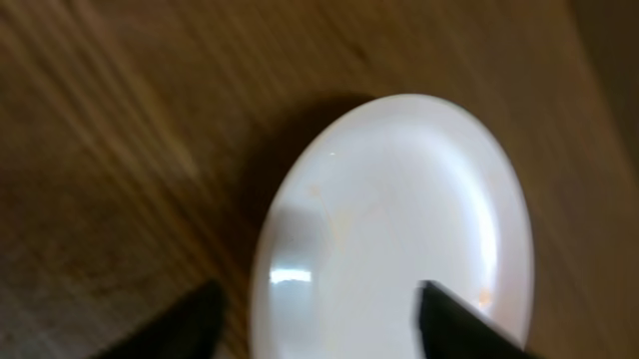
> How far does the white plate seen at (x=397, y=213) lie from the point of view of this shot (centimetres)? Reply in plain English.
19.9 centimeters, roughly.
> Identify whether the white plate seen at (x=397, y=213) is left or right of the gripper in the image. Reply in plain English.
For the white plate seen at (x=397, y=213), it's right.
